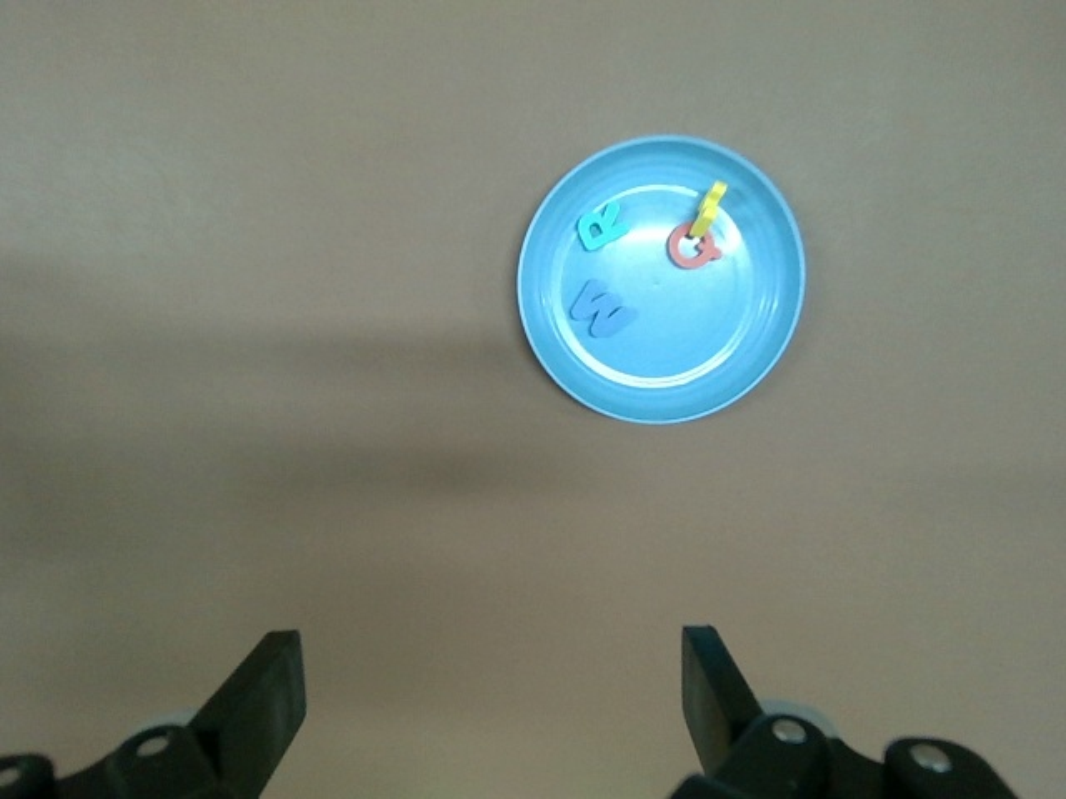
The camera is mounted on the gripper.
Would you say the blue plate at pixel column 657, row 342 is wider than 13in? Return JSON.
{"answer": false}
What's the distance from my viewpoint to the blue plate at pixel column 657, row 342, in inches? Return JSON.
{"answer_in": 18.5}
